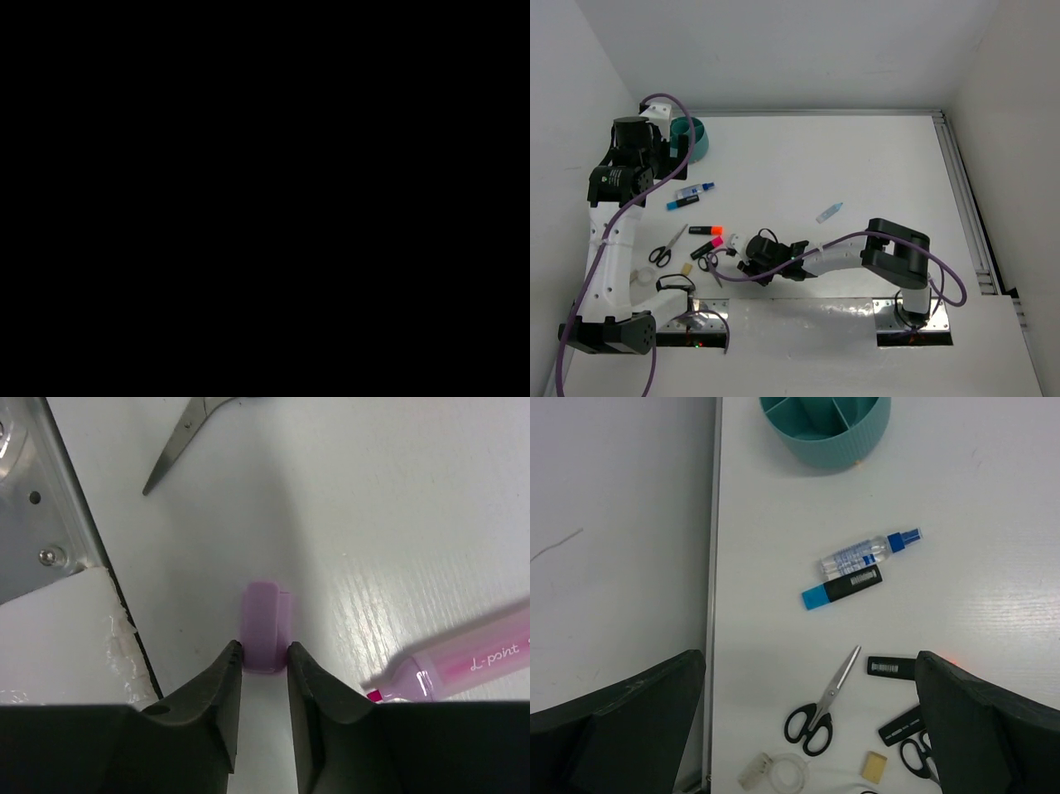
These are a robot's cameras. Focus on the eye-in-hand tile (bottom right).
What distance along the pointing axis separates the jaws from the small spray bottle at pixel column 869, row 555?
Still 24.9 cm.
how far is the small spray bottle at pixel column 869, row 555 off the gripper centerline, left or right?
Close to 6.4 cm right.
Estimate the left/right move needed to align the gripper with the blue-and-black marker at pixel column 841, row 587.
My estimate is 3.2 cm right.
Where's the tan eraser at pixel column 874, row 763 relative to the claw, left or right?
It's right for the tan eraser at pixel column 874, row 763.
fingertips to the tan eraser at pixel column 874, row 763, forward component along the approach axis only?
Roughly 5.4 cm ahead of the tips.
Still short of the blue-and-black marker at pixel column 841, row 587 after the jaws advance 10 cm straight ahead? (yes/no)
Yes.
